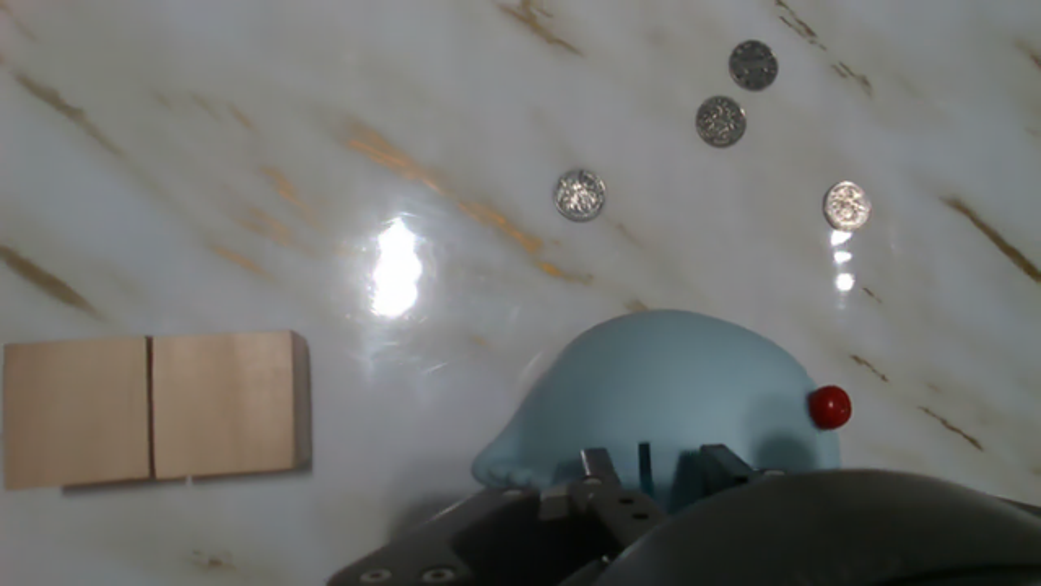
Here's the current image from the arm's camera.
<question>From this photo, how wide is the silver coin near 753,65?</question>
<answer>2.5cm</answer>
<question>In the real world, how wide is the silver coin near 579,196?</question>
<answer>2.3cm</answer>
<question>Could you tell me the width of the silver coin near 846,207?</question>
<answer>2.4cm</answer>
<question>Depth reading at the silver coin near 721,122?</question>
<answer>35.9cm</answer>
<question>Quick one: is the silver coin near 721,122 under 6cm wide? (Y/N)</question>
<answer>Y</answer>
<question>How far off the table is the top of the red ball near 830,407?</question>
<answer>12.7cm</answer>
